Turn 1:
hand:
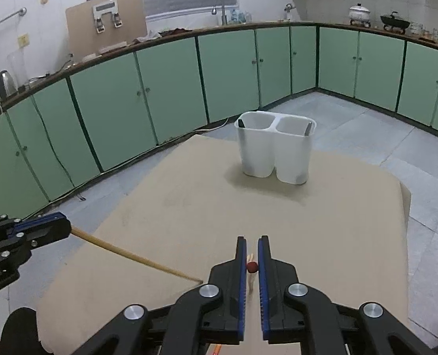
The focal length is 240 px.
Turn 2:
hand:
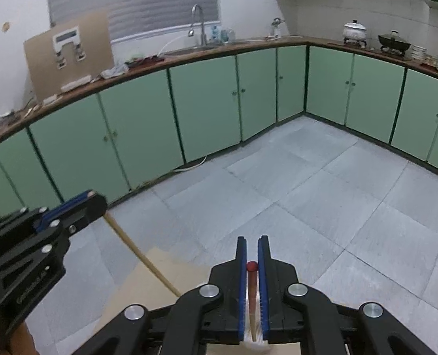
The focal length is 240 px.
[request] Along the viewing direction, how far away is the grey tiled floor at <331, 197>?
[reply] About 1.38 m from the camera.
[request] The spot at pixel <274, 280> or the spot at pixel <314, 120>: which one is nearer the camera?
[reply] Should be the spot at pixel <274, 280>.
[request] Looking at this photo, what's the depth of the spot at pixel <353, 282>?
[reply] 0.92 m from the camera.
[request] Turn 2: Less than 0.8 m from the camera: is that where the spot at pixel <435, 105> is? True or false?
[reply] False.
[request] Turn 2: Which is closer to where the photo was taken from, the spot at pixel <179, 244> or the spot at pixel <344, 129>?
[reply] The nearer one is the spot at pixel <179, 244>.
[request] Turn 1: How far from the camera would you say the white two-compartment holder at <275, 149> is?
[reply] 0.45 m from the camera.
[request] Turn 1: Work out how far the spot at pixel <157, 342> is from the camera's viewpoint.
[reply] Its depth is about 0.06 m.
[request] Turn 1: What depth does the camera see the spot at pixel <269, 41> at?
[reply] About 1.77 m.
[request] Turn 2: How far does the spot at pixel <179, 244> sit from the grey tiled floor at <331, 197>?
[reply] Roughly 0.94 m.
